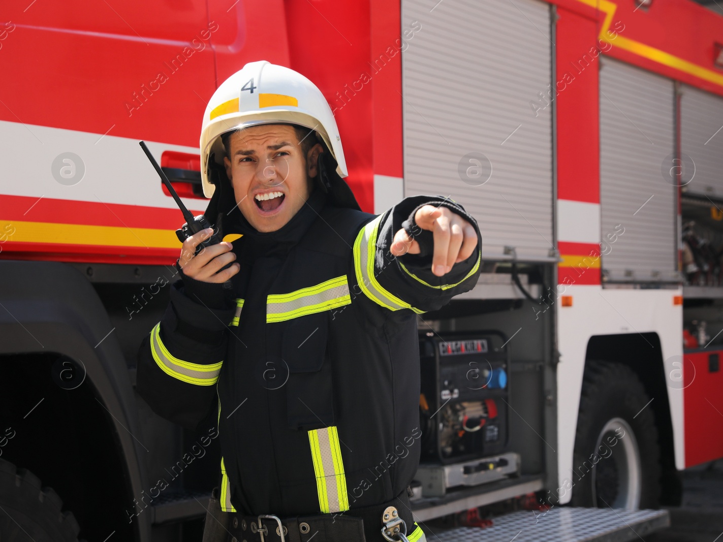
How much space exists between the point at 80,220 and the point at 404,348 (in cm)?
106

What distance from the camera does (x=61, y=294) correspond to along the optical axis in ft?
7.00

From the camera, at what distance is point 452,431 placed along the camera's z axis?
12.5 ft

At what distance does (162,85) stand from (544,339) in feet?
7.87

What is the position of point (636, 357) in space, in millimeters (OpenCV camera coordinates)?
(1697, 537, 4775)

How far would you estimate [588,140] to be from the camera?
4.24 metres

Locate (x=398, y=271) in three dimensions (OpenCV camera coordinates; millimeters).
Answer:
(77, 1, 1602)

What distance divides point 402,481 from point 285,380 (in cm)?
36

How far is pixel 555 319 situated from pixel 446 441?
860mm

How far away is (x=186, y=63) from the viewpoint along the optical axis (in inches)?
101

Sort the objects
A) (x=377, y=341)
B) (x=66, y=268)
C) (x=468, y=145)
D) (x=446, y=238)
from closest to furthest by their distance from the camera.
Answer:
(x=446, y=238) → (x=377, y=341) → (x=66, y=268) → (x=468, y=145)

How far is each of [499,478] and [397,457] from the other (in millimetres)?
2288

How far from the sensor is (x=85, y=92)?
90.3 inches

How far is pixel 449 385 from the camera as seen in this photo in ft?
12.1

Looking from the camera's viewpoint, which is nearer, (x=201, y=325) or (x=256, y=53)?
(x=201, y=325)

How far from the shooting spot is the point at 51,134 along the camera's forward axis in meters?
2.21

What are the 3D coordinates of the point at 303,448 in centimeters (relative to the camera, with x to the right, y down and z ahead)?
(-13, 39, 173)

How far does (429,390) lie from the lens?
3648 millimetres

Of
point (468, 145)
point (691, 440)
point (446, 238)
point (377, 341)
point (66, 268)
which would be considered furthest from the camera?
point (691, 440)

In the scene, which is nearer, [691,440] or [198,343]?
[198,343]

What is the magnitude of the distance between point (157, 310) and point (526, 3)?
2417 mm

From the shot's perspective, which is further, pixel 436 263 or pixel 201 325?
pixel 201 325

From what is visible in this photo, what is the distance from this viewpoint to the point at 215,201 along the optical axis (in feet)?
6.82
